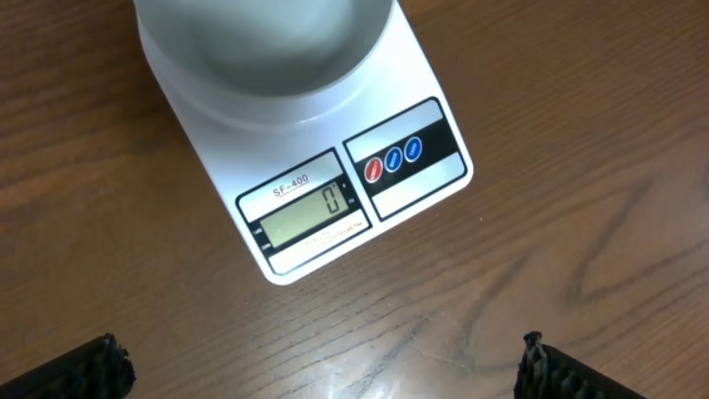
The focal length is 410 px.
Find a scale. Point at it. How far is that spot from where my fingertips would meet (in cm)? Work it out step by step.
Where the fingertips would meet: pixel (323, 367), depth ~ 9.5 cm
Scale: pixel (333, 158), depth ~ 24.7 cm
Forward = object depth - fingertip depth = 24.7 - 9.5 = 15.2 cm
Right of the fingertips ~ 0.4 cm
Down from the fingertips ~ -7.2 cm
Distance = sqrt(forward**2 + right**2 + down**2) = sqrt(15.2**2 + 0.4**2 + (-7.2)**2) = 16.8 cm
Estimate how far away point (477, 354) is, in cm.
28.2
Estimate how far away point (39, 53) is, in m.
0.24
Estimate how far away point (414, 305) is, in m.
0.28
